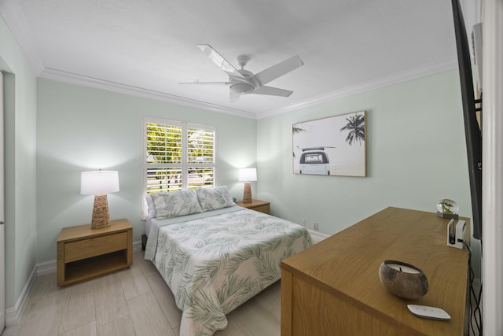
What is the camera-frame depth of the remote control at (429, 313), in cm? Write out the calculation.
Edges: (408, 309), (450, 315)
True span across the view ≈ 13.0 cm
Apparent span = √((450 − 408)² + (315 − 309)²) = 42 px
Focal length ≈ 210 px
Depth = focal length × true span ÷ apparent span = 210 × 13.0 ÷ 42 = 65.0 cm
